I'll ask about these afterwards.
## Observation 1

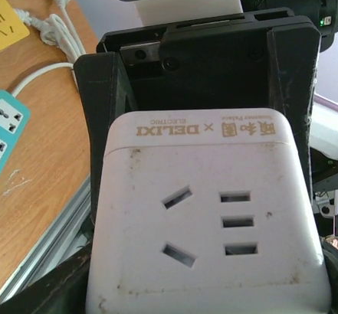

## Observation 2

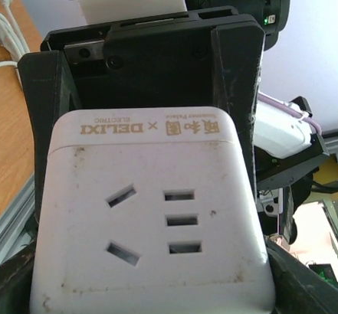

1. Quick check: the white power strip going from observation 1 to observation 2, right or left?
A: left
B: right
A
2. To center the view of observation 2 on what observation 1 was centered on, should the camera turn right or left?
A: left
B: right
A
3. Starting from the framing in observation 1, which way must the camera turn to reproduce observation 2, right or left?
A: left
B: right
B
